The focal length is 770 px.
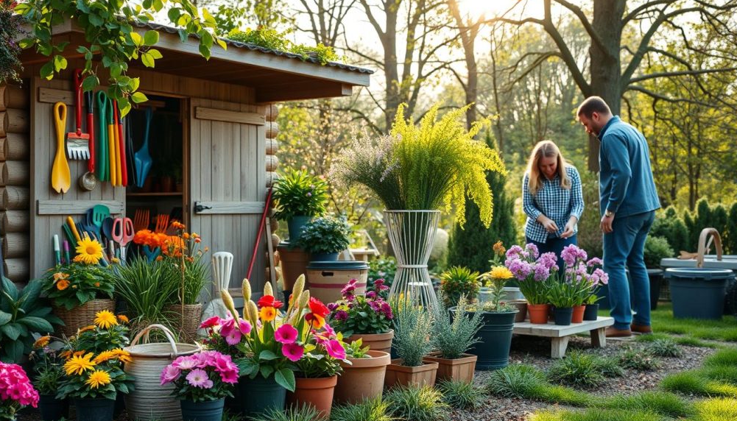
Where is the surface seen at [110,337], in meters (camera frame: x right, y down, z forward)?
(-1.38, 0.68, 4.11)

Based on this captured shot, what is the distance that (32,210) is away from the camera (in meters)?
5.57

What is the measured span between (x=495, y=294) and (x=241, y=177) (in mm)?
2799

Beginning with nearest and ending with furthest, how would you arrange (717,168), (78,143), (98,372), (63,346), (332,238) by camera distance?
(98,372), (63,346), (78,143), (332,238), (717,168)

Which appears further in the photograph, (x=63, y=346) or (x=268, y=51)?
(x=268, y=51)

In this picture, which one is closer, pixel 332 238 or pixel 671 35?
pixel 332 238

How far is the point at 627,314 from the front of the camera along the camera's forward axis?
6.62m

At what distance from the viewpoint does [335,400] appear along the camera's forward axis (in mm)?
4309

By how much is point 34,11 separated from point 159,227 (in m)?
3.56

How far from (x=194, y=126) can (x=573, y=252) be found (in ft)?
11.2

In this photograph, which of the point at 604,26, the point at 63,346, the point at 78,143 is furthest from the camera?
the point at 604,26

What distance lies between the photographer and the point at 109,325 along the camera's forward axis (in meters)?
4.19

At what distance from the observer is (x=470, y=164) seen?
19.4 feet

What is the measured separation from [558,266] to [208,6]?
11.2 metres

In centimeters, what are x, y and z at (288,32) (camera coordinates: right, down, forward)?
(-74, -165, 712)

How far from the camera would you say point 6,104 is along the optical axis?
549 cm

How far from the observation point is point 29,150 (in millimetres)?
5631

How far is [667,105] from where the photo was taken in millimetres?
18890

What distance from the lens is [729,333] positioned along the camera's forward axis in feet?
22.3

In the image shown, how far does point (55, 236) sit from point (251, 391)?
2585 millimetres

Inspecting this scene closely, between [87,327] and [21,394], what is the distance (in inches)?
31.9

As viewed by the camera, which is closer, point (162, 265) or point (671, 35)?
point (162, 265)

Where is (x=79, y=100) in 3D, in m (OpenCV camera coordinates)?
(-2.16, -0.82, 5.74)
